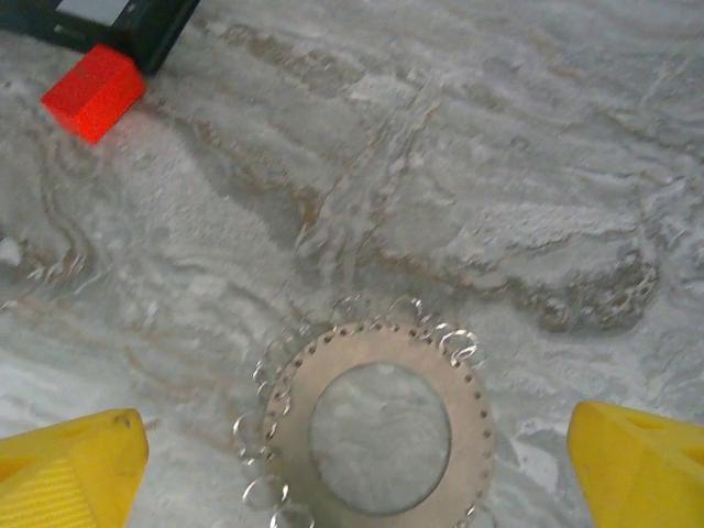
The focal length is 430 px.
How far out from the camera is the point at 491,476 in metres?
0.255

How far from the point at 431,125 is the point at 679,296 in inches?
8.71

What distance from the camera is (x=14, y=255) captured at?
10.88 inches

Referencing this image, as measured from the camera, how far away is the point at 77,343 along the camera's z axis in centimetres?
26.1

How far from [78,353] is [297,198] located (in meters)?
0.170

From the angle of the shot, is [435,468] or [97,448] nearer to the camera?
[97,448]

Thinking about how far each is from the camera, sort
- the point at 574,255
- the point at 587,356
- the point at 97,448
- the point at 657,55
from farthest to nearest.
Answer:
the point at 657,55
the point at 574,255
the point at 587,356
the point at 97,448

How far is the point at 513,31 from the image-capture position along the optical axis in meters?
0.384

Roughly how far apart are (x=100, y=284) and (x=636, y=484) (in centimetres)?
29.3

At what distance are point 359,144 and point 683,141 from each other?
275mm

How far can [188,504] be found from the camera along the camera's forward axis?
0.780 feet

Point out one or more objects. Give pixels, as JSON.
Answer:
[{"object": "keyring", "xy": [468, 422]}]

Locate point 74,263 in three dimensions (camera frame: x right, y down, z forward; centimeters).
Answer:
(-18.2, -0.1, 27.8)

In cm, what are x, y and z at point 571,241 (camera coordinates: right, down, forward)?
(16.1, -1.7, 31.5)

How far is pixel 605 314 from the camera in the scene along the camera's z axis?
29.8 cm

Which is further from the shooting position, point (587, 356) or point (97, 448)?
point (587, 356)

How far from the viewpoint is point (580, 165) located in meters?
0.340

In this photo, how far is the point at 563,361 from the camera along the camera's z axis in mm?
284
